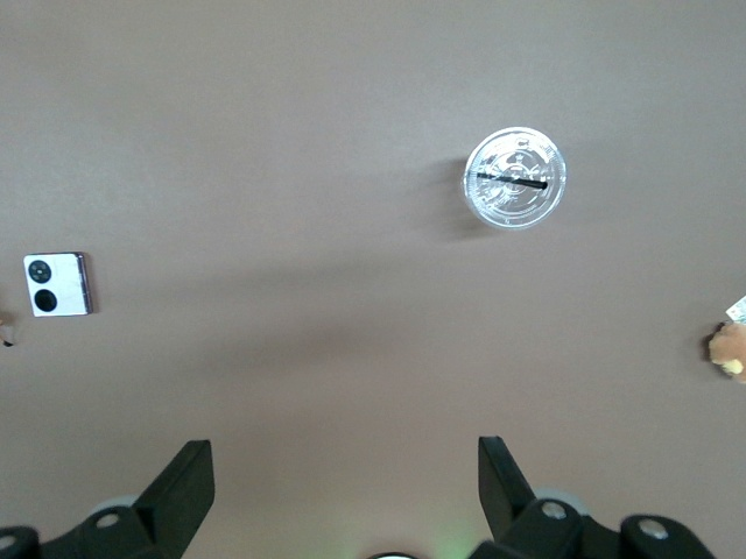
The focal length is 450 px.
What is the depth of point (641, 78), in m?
0.539
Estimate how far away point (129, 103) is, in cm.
57.2
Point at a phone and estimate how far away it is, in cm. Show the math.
Location: (57, 285)
Edges: (53, 253), (61, 316)
Size in pixels = √((61 − 53)² + (316 − 253)²) = 64 px
True size ≈ 8.6 cm
Depth = focal length × true size / size in pixels = 450 × 8.6 / 64 = 60.5 cm
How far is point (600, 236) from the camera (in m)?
0.577
